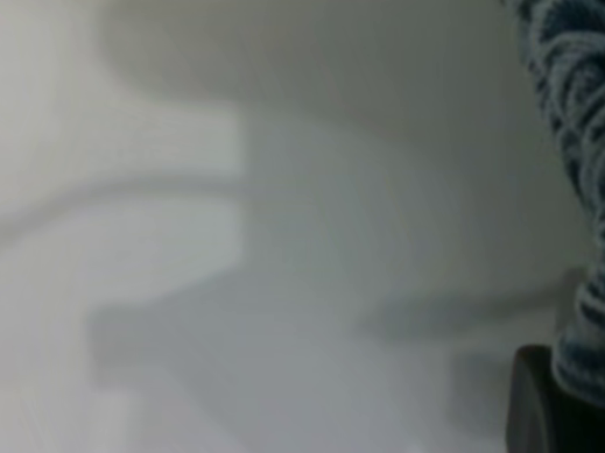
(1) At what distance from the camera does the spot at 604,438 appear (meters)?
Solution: 0.097 m.
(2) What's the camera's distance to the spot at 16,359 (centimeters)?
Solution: 16.4 cm.
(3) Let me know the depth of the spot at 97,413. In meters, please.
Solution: 0.167 m.
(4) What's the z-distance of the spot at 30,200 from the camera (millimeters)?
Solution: 162 mm.
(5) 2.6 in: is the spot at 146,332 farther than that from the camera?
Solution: Yes.
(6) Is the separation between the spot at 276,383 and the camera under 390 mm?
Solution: Yes.
